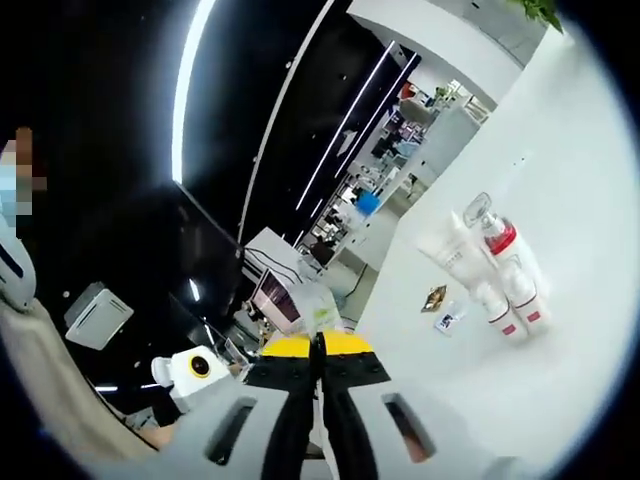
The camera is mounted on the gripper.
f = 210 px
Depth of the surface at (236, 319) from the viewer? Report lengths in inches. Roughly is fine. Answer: Somewhere near 154 inches.
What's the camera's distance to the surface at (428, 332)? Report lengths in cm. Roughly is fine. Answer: 33 centimetres, roughly.
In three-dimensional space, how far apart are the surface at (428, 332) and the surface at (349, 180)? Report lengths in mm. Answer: That's roughly 5238 millimetres.
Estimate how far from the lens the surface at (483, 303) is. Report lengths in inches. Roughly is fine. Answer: Estimated at 6 inches.
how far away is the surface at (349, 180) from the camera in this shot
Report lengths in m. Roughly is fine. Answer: It's about 5.26 metres away.
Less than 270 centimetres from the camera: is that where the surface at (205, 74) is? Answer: Yes.
